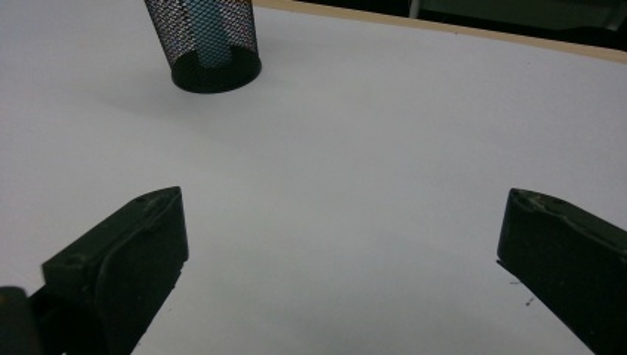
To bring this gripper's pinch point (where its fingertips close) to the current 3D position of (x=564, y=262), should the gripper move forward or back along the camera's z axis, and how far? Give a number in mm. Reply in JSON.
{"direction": "back", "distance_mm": 43}

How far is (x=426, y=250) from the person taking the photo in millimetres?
168

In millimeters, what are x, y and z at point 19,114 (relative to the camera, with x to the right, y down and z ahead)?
(-236, -50, 258)

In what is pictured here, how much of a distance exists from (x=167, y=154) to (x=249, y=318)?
0.433 ft

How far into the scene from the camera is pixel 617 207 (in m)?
0.19

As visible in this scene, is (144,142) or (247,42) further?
(247,42)

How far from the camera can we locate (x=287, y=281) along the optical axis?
0.16 metres

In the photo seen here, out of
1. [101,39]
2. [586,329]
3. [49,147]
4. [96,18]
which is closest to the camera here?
[586,329]

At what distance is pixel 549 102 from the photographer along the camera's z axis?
26.2 cm

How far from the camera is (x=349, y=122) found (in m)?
0.25

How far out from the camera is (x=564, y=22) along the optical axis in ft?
4.25

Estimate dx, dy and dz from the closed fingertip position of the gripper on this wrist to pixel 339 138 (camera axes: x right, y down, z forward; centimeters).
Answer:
(1.0, -3.4, 12.1)

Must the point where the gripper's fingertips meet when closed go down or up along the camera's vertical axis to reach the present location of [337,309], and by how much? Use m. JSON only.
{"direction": "down", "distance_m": 0.055}

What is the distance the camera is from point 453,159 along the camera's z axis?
216 millimetres

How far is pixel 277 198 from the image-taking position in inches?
7.64

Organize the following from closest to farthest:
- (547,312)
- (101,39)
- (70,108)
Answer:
1. (547,312)
2. (70,108)
3. (101,39)

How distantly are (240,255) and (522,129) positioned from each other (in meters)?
0.22

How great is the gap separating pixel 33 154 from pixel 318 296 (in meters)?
0.22

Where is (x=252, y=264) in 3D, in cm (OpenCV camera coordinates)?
(-3.1, 4.5, 16.4)

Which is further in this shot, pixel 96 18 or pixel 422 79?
pixel 96 18

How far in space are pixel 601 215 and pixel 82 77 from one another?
414 millimetres

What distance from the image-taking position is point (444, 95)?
0.886ft

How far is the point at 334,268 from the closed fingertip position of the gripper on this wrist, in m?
0.06

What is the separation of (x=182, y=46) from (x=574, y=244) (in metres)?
0.26

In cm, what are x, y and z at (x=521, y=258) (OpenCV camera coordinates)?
(5.2, 2.0, 8.0)

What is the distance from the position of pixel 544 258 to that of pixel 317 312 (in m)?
0.10

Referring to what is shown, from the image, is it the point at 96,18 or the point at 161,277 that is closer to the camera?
the point at 161,277
